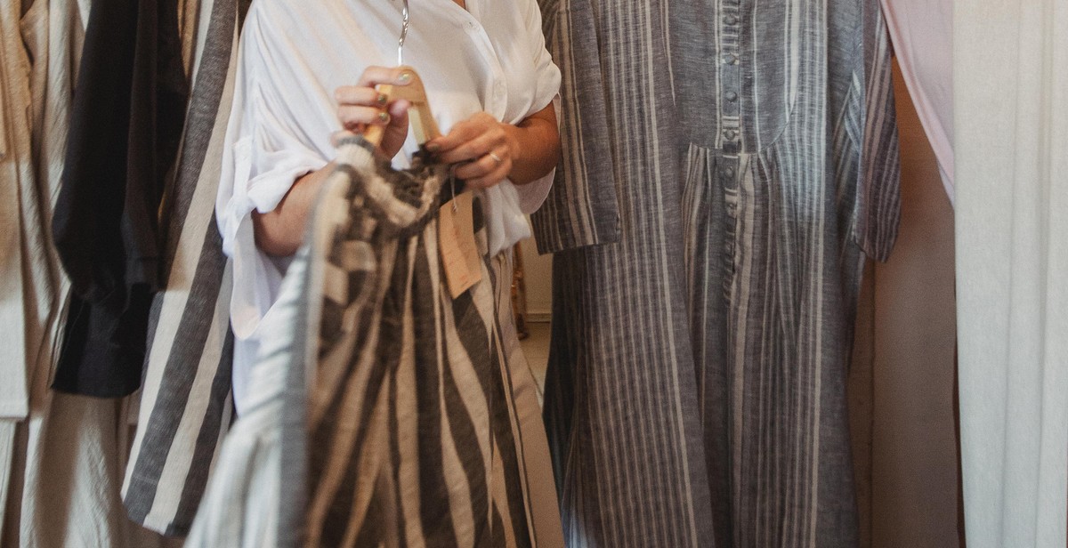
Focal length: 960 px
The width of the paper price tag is 5 centimetres.
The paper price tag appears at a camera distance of 114 centimetres.
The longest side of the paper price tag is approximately 12 centimetres.
